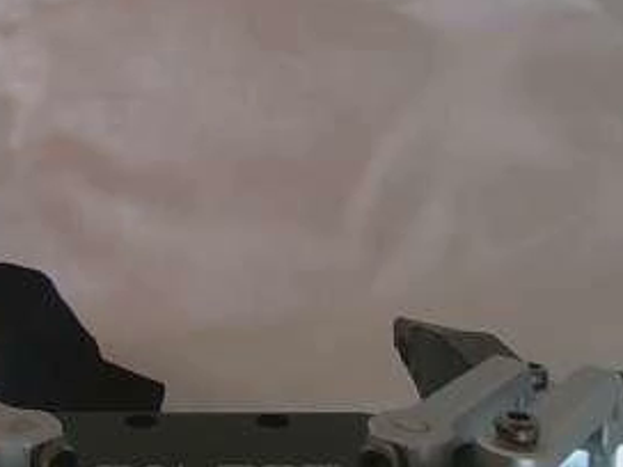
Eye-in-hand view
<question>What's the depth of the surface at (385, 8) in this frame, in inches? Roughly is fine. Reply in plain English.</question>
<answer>16 inches.</answer>
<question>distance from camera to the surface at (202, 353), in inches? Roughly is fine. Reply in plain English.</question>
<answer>It's about 12 inches away.</answer>
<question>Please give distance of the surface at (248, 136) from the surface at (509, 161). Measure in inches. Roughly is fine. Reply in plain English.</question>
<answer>4 inches or so.</answer>
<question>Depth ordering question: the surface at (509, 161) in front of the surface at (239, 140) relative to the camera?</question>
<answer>Yes</answer>
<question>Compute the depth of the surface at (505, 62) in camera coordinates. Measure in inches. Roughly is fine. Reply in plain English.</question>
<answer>It's roughly 14 inches from the lens.</answer>
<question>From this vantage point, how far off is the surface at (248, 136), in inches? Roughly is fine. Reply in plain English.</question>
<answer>Its depth is about 15 inches.</answer>
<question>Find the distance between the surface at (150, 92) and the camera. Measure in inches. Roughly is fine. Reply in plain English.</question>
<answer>About 17 inches.</answer>
